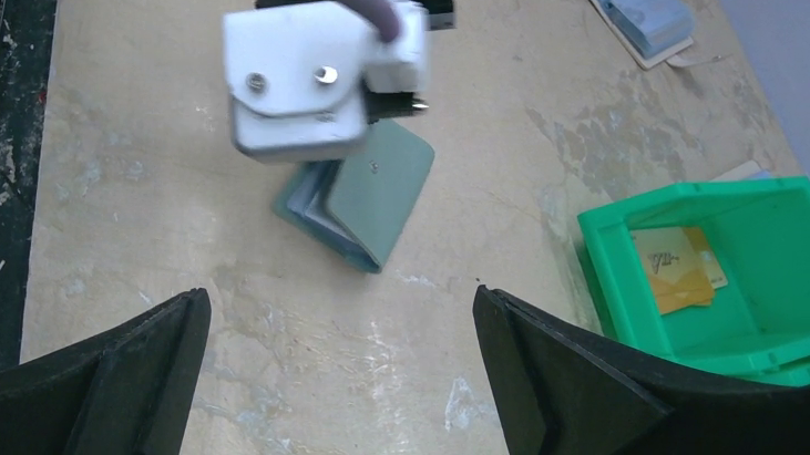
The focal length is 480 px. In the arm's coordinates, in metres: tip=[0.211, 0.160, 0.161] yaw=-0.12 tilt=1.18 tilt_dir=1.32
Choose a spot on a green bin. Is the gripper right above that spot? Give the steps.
Green bin: at (756, 212)
Where the gripper would land: (263, 362)
Gap right in the picture ≈ 0.384 m
Gap up in the picture ≈ 0.117 m
Picture right, in the arm's axes = (cos(yaw), sin(yaw)) = (cos(-0.12), sin(-0.12)) = (0.993, -0.120)
Picture up, in the arm's axes = (-sin(yaw), cos(yaw)) = (0.120, 0.993)
Move = gap right × picture right + gap up × picture up = 0.384 × (0.993, -0.120) + 0.117 × (0.120, 0.993) = (0.395, 0.070) m
New position = tip + move = (0.211, 0.160) + (0.395, 0.070) = (0.606, 0.230) m
Length of the move = √(0.395² + 0.070²) = 0.401 m
Lined up (within 0.02 m)? 0.401 ≥ 0.02, so no
